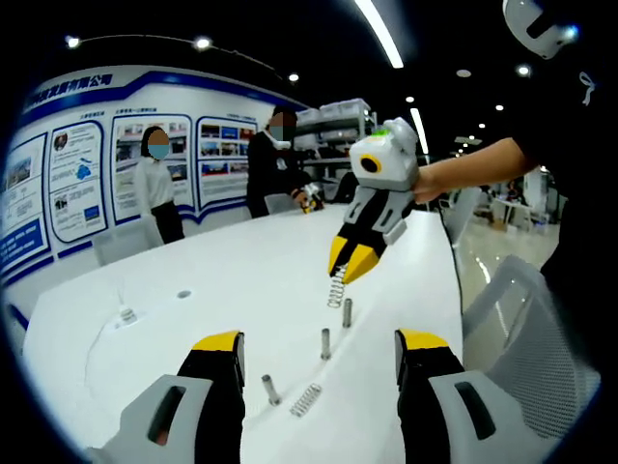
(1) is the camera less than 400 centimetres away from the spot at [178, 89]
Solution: Yes.
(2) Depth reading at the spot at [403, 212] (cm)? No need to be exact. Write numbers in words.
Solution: Twenty-two centimetres.
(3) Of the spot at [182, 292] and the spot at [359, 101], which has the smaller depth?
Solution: The spot at [182, 292].
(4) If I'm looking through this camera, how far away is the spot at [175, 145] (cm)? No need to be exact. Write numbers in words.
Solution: One hundred sixty-two centimetres.
